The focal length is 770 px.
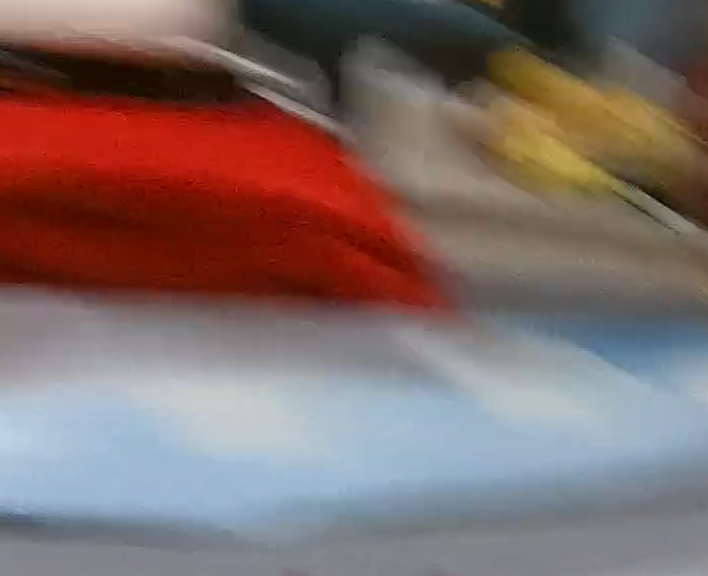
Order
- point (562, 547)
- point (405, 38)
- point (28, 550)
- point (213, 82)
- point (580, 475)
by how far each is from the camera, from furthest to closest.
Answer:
point (405, 38), point (213, 82), point (580, 475), point (562, 547), point (28, 550)

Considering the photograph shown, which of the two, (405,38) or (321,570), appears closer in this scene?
(321,570)

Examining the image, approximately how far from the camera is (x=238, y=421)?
62.4 centimetres

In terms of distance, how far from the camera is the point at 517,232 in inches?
50.74

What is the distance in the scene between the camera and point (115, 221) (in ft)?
1.95

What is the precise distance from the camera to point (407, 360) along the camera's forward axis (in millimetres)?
718

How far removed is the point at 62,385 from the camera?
1.983 ft

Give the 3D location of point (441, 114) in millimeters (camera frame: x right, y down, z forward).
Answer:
(237, -474, 2032)

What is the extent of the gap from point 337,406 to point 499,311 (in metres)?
0.44

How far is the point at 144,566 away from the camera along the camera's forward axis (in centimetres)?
45.8

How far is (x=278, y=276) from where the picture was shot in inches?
25.79

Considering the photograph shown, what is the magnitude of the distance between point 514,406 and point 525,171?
0.71 metres

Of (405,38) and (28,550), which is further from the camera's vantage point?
(405,38)

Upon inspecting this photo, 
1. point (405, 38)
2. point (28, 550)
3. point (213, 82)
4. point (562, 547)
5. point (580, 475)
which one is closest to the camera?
point (28, 550)

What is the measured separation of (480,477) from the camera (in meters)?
0.60

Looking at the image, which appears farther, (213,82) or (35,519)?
(213,82)

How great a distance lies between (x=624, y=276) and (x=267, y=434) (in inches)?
37.81

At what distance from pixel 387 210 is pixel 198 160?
18.7cm

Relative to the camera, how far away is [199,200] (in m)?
0.61

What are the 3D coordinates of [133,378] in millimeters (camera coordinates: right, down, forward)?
(-189, 74, 634)

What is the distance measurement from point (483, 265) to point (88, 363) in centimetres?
80.0

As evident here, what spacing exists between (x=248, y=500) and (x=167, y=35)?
42.5 cm

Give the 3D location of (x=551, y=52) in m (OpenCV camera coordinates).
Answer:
(0.557, -0.683, 2.062)
